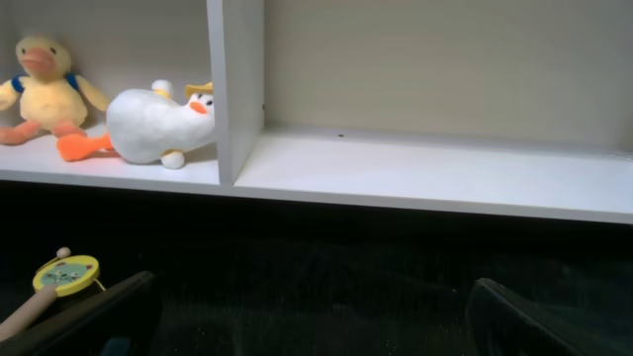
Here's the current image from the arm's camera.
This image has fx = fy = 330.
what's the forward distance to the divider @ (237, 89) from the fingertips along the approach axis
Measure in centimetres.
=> 23.8
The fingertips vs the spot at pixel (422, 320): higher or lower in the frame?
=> higher
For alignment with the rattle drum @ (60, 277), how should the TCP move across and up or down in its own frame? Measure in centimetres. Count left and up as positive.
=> [+23.5, -14.3]
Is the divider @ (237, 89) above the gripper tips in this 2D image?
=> yes
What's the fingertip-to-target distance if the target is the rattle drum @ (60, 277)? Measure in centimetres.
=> 30.8
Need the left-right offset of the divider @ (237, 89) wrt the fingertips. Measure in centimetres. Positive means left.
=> +7.8
